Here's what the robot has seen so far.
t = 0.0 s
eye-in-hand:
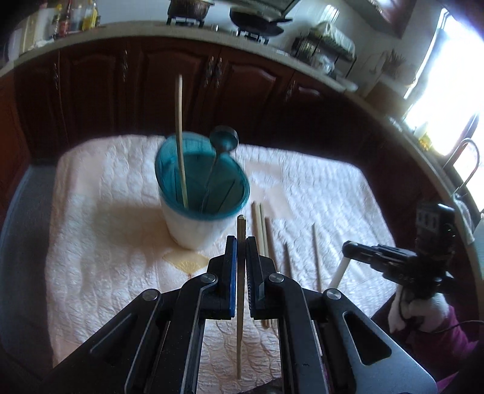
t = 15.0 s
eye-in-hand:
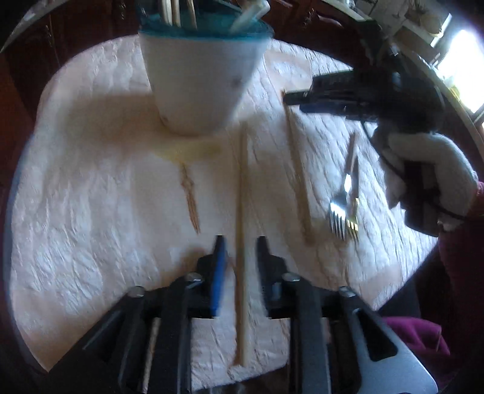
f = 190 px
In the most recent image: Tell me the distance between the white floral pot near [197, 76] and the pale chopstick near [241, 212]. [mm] Roughly 118 millimeters.
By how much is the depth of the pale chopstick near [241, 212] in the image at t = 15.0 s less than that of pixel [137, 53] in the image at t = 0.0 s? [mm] 362 millimeters.
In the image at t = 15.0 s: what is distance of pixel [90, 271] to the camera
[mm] Roughly 107 millimeters.
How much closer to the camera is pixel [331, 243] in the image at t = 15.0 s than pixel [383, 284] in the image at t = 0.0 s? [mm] 184 millimeters.
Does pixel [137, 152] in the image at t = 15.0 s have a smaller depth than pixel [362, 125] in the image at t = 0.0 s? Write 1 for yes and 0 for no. 1
